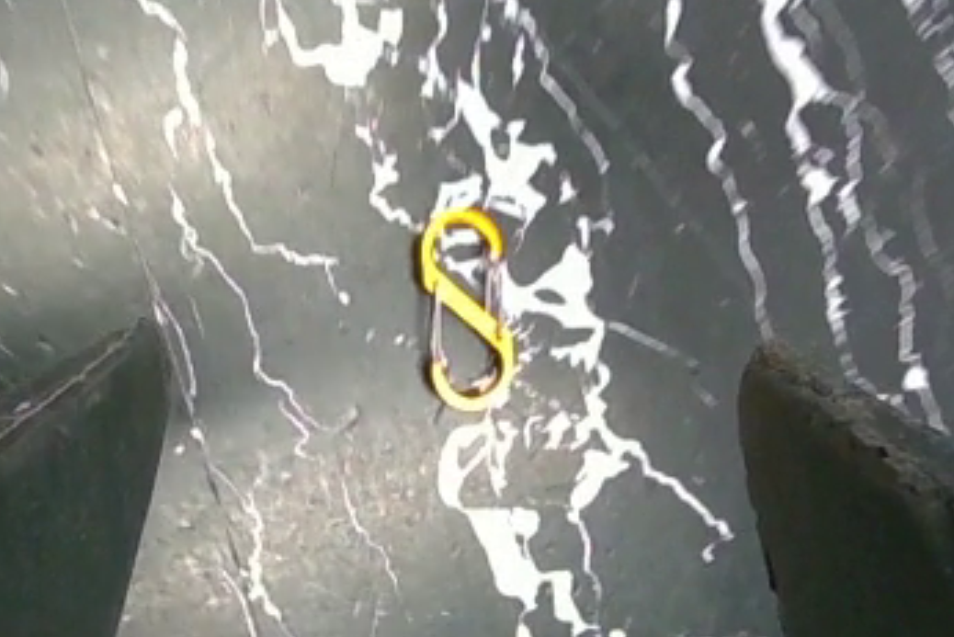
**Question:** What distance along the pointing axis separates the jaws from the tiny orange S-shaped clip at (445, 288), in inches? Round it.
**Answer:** 3 inches

